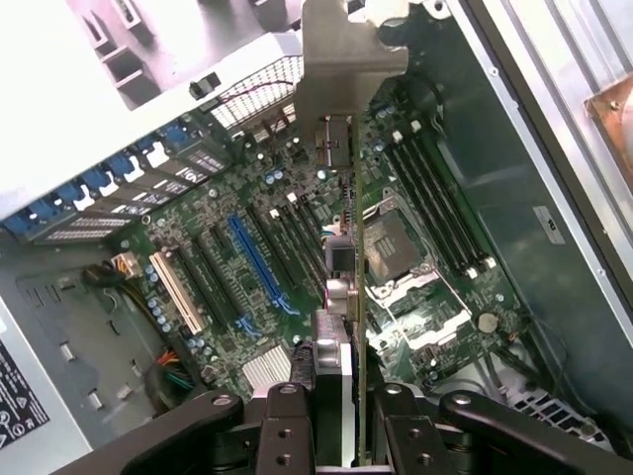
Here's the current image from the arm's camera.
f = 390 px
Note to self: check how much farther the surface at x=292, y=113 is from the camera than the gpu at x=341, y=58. Roughly 0.233 m.
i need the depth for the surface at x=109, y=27 The surface at x=109, y=27 sits about 0.384 m away.
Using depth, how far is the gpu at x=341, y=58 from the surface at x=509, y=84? My estimate is 0.178 m.
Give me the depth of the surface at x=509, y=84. 0.230 m or so.
